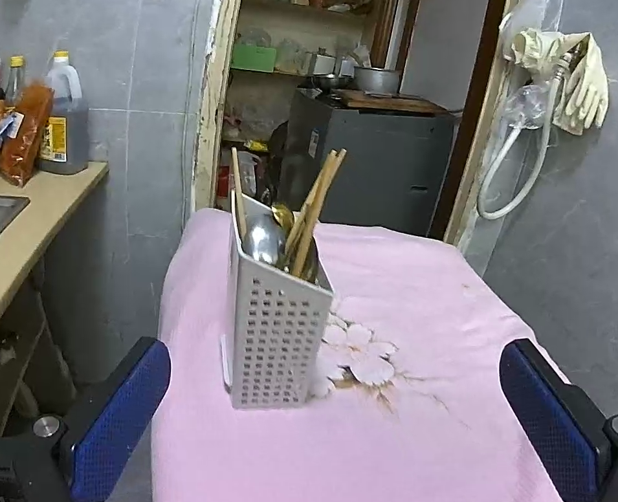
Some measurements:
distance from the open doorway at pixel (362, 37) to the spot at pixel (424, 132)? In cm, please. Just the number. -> 103.5
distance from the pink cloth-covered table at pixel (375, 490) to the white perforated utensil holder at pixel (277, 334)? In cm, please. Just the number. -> 15.6
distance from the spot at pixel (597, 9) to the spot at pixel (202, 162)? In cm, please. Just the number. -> 103.6
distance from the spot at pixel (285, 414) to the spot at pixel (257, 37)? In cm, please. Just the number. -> 193.3
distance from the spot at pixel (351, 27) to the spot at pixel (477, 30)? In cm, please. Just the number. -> 95.9
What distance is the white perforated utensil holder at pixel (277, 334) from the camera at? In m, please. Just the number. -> 0.305
